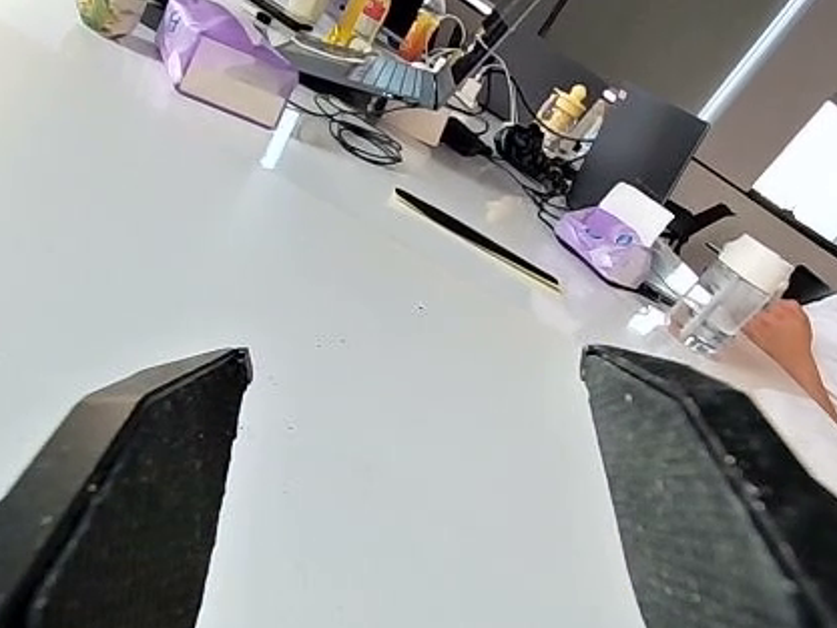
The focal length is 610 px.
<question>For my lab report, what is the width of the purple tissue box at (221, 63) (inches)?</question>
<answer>3.0</answer>
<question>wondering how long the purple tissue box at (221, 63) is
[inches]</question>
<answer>4.9</answer>
